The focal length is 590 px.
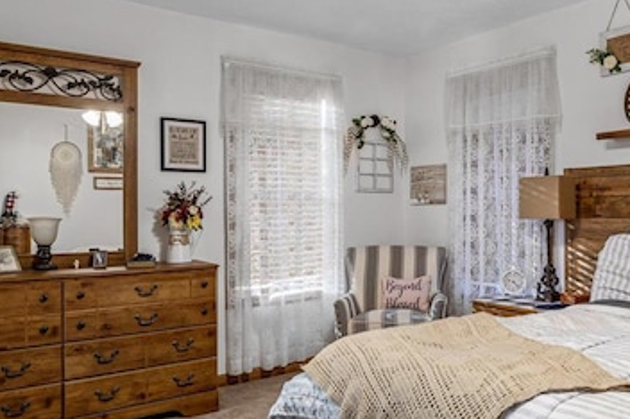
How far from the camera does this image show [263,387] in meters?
4.11

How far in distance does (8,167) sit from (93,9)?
3.58 ft

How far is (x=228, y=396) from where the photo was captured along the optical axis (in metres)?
3.94

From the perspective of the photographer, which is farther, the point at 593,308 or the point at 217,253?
the point at 217,253

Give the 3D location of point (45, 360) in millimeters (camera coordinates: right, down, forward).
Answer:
(-1371, 788, 3212)

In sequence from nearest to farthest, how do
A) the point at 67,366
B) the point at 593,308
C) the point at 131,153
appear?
1. the point at 593,308
2. the point at 67,366
3. the point at 131,153

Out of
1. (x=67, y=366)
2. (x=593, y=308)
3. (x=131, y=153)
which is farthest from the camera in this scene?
(x=131, y=153)

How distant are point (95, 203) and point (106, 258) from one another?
0.35 m

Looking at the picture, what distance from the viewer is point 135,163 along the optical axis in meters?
3.93

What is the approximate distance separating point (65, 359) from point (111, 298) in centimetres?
38

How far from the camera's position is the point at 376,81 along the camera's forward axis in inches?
195

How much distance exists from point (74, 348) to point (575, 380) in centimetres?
267

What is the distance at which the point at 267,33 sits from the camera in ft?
14.6

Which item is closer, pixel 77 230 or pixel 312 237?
pixel 77 230

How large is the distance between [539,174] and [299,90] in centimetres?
188

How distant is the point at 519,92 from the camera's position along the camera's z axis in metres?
3.95

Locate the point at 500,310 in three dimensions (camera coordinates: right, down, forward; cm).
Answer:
(114, 62, 346)

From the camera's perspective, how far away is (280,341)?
4.41m

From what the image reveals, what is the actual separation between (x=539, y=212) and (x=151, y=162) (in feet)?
8.26

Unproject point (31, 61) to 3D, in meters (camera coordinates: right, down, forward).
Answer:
(-1.60, -0.84, 3.67)

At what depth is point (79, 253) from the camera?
148 inches

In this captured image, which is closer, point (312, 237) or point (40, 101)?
point (40, 101)

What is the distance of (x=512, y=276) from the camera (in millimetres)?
3775
